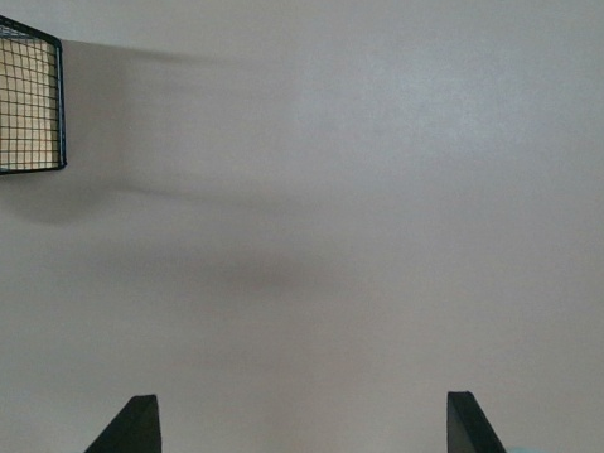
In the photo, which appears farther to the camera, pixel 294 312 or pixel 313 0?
pixel 294 312

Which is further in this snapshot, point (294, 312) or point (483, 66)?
point (294, 312)

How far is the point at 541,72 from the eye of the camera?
0.560 m

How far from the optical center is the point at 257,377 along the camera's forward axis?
0.662 metres

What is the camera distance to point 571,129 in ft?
1.863

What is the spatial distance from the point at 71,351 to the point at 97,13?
0.437m

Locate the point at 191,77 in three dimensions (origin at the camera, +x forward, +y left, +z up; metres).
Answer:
(0.600, 0.134, 0.181)

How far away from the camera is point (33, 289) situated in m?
0.668

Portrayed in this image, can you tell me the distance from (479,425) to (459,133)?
1.673ft

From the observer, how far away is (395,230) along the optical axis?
610 millimetres

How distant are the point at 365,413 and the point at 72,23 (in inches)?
24.31

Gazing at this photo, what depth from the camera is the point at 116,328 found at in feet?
2.190

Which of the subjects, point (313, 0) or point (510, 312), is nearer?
point (313, 0)

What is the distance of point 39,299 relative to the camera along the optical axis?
2.198 feet

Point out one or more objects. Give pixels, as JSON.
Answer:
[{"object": "black wire basket", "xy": [4, 96]}]

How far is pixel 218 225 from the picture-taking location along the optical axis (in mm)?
630

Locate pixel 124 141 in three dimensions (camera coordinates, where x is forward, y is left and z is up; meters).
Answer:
(0.622, 0.221, 0.105)

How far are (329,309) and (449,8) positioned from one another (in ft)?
1.303
